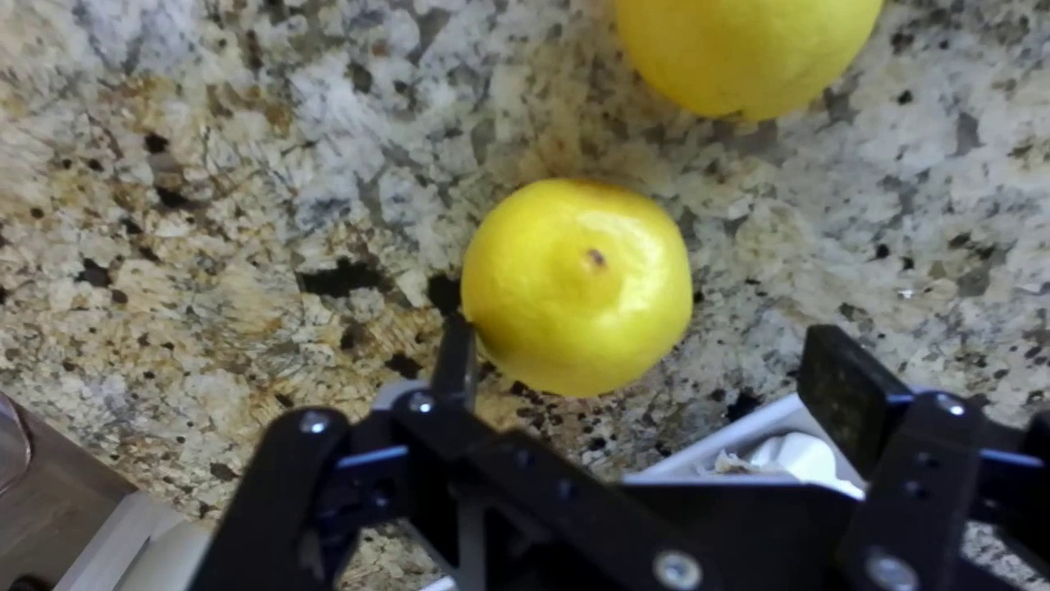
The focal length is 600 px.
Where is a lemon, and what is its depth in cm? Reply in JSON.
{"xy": [577, 284], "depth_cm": 15.0}
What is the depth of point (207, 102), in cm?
18.1
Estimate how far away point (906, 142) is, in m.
0.182
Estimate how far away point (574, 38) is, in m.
0.170
